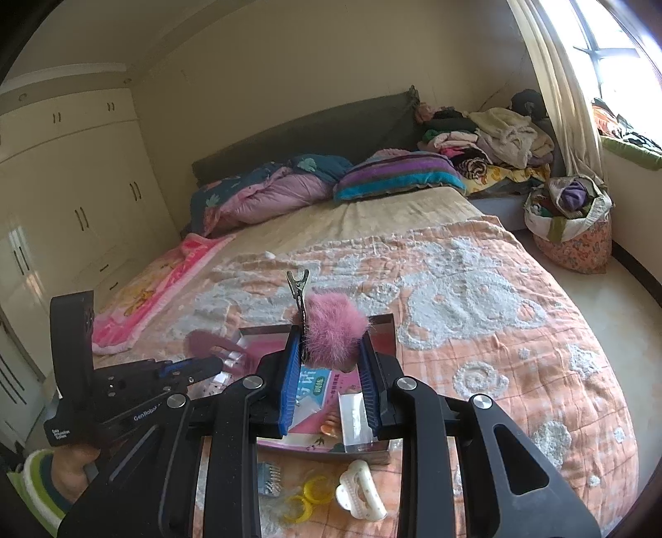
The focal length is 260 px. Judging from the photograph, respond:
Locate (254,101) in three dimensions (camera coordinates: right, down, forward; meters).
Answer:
(-0.699, -1.592, 1.923)

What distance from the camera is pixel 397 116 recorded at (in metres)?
1.678

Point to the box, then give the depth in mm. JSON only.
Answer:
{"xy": [382, 327], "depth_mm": 396}

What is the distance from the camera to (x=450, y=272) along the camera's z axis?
49.9 centimetres

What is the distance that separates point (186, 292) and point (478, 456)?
0.951 meters

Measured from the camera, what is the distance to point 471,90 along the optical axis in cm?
148.7

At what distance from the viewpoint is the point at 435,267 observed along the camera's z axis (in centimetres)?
53.2

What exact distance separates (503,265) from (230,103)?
257.5 cm

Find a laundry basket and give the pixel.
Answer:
(571, 227)

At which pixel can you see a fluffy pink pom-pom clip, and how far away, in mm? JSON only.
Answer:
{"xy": [335, 333], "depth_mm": 118}

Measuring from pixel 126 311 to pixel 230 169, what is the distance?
168.9cm

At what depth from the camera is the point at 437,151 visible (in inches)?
51.95

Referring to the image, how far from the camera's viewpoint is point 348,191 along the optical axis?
118.5 centimetres

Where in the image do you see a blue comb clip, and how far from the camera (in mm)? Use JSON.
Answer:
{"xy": [268, 484], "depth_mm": 203}

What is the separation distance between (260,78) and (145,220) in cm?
194.0

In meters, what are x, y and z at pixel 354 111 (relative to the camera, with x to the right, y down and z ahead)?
(0.204, -1.299, 1.767)

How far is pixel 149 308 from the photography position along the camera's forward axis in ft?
2.502

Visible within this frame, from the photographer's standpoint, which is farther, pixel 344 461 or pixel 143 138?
pixel 143 138

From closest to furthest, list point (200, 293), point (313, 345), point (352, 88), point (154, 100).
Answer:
point (313, 345), point (200, 293), point (352, 88), point (154, 100)

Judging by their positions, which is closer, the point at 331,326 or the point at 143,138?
the point at 331,326

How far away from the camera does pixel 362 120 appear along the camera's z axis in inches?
68.95
